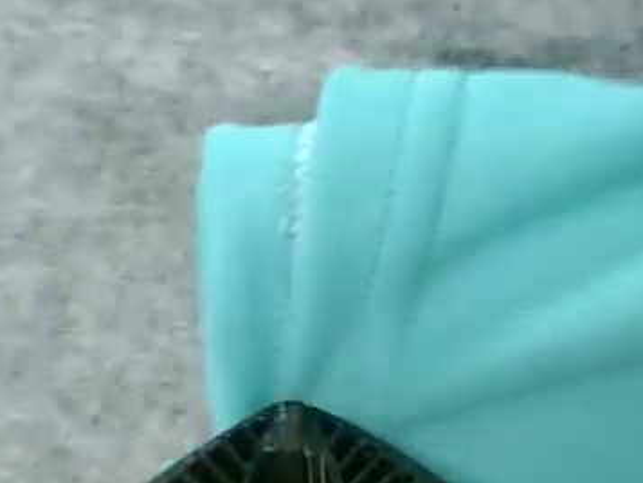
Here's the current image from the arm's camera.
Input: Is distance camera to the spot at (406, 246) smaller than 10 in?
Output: Yes
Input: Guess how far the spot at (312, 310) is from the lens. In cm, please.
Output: 11.9 cm from the camera.
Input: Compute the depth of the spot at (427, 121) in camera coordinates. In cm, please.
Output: The camera is 11.1 cm from the spot at (427, 121).
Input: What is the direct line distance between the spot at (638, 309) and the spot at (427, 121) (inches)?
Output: I get 1.5 in.
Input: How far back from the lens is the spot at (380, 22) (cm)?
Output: Around 11.8 cm.
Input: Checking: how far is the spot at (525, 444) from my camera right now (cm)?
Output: The spot at (525, 444) sits about 11.6 cm away.
